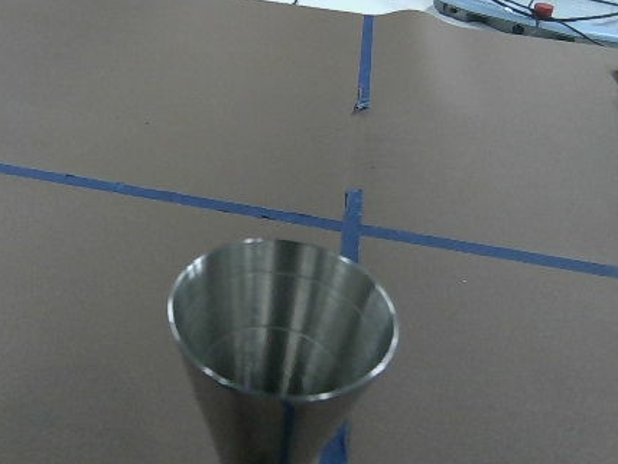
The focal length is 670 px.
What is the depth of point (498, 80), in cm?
58.9
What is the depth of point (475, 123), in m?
0.51
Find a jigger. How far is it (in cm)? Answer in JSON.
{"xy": [283, 327], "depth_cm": 16.9}
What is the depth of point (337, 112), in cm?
50.4
